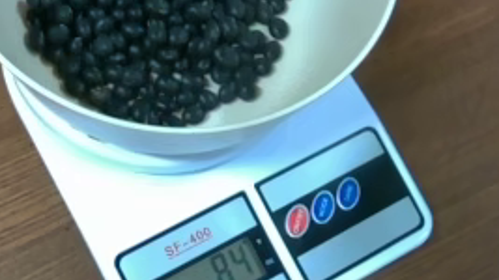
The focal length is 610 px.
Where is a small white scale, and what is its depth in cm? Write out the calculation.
Position in the image: (228, 241)
Edges: (82, 234), (358, 88)
Apparent size = √((358 − 82)² + (234 − 88)²) = 312 px
Actual size ≈ 15.0 cm
Depth = focal length × actual size / apparent size = 610 × 15.0 / 312 = 29.3 cm
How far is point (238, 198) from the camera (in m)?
0.278
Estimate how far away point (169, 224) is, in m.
0.272
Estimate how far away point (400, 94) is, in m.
0.326
